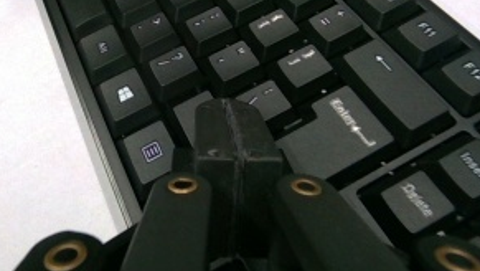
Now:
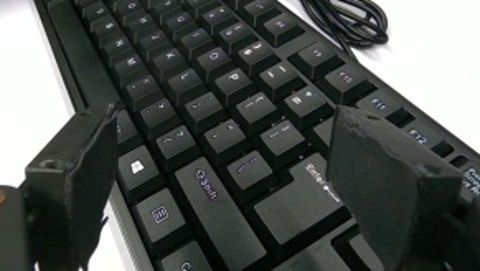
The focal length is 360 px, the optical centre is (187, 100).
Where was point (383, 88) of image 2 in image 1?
[433, 10]
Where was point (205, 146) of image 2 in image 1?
[209, 72]
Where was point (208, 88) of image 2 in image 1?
[215, 2]
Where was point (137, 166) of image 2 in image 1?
[126, 93]
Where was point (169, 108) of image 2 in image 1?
[165, 24]
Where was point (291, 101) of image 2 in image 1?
[317, 22]
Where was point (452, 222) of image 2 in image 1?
on the gripper
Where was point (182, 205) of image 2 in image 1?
[178, 141]
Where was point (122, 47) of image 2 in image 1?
out of view
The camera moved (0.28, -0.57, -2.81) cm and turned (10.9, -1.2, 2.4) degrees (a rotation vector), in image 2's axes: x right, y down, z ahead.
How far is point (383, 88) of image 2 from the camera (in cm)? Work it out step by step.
In image 1: (433, 10)
Lens distortion: small
Without the rotation = (433, 10) rotated by (-10.9, 1.2, -2.4) degrees = (434, 69)
Shift in x = 434 - 383 = 51 px
Pixels from centre = 434 - 187 = 247 px
Depth = (focal length * move right - pixels from centre * move ahead) / shift = (360 * 0.28 - 247 * (-2.81)) / 51 = (100.8 - (-694.07)) / 51 = 794.87 / 51 = 15.6 cm
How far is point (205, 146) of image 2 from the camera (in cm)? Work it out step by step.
In image 1: (209, 72)
Lens distortion: small
Without the rotation = (209, 72) rotated by (-10.9, 1.2, -2.4) degrees = (217, 140)
Shift in x = 217 - 205 = 12 px
Pixels from centre = 217 - 187 = 30 px
Depth = (focal length * move right - pixels from centre * move ahead) / shift = (360 * 0.28 - 30 * (-2.81)) / 12 = (100.8 - (-84.3)) / 12 = 185.1 / 12 = 15.4 cm
